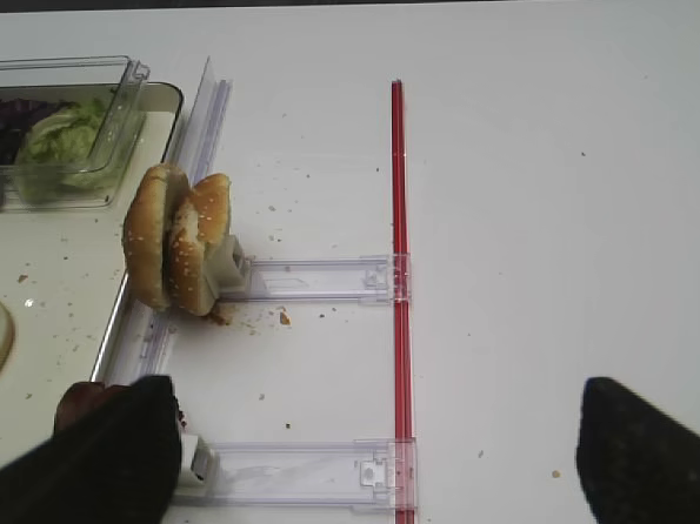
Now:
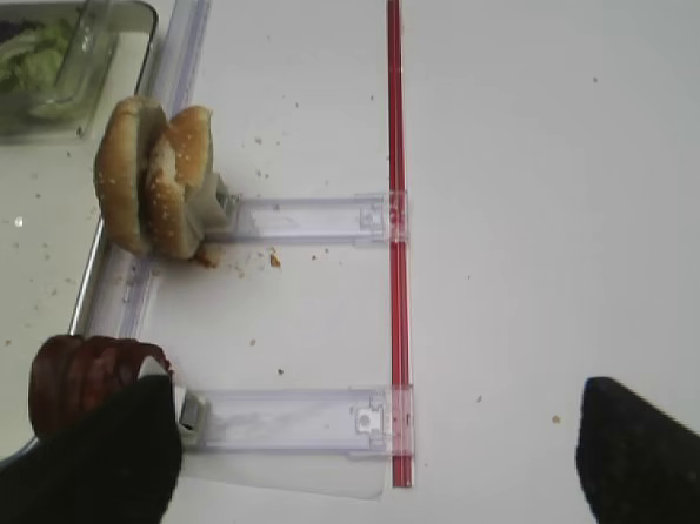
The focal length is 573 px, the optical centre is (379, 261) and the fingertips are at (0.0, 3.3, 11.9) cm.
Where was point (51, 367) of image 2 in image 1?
[74, 410]
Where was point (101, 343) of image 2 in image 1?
[119, 389]
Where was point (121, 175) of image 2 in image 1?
[149, 233]
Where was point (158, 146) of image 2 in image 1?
[181, 209]
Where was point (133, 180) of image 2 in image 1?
[159, 237]
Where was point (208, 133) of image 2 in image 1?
[228, 198]
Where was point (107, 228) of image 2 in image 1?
[131, 283]
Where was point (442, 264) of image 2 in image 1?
[443, 323]
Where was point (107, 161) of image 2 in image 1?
[136, 220]
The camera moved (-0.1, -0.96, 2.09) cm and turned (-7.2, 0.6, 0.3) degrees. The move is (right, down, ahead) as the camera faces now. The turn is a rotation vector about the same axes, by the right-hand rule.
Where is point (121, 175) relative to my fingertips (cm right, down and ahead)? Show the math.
In image 1: (149, 233)
Lens distortion: small, but the shift is too small to rely on once the turn is undone
Estimated depth ≈ 29.3 cm
Right of the camera = (x - centre x) × depth / focal length = (121 - 379) × 29.3 / 573 = -13.2 cm
Down from the camera = (y - centre y) × depth / focal length = (175 - 261) × 29.3 / 573 = -4.4 cm
Offset = (right, down, depth) - fingertips = (-13.2, -4.4, 29.3) - (0.0, 3.3, 11.9) = (-13.2, -7.7, 17.4) cm
Between the fingers? no
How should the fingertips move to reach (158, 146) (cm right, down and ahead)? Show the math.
In image 1: (181, 209)
Lens distortion: small, but the shift is too small to rely on once the turn is undone
Estimated depth ≈ 31.8 cm
Right of the camera = (x - centre x) × depth / focal length = (158 - 379) × 31.8 / 573 = -12.3 cm
Down from the camera = (y - centre y) × depth / focal length = (146 - 261) × 31.8 / 573 = -6.4 cm
Offset = (right, down, depth) - fingertips = (-12.3, -6.4, 31.8) - (0.0, 3.3, 11.9) = (-12.3, -9.7, 19.9) cm
Between the fingers? no
